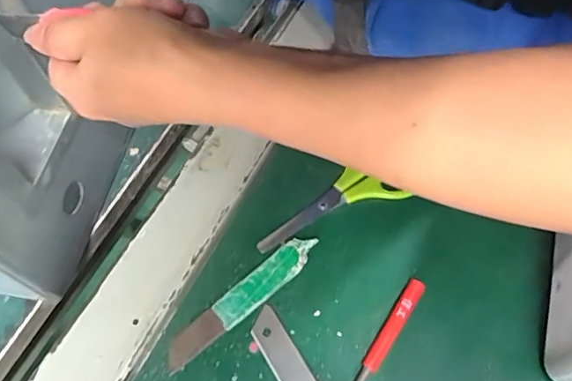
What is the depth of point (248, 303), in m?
0.31
